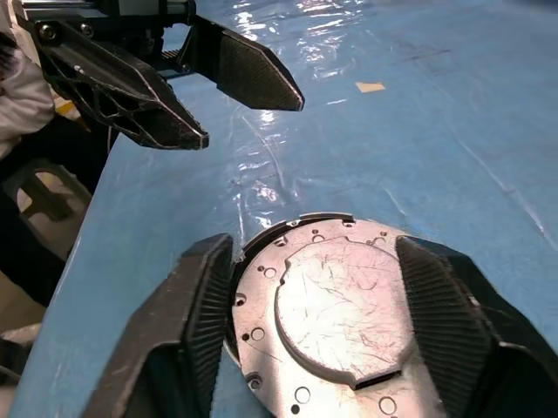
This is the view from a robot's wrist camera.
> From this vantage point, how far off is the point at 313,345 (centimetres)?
10.4 cm
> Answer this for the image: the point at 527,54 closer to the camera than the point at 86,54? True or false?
false
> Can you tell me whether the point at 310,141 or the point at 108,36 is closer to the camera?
the point at 108,36
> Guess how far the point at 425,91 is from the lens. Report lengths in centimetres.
33.4 cm
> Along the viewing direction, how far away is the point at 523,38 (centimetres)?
38.7 cm
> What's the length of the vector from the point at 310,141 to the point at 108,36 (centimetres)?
19.4 cm
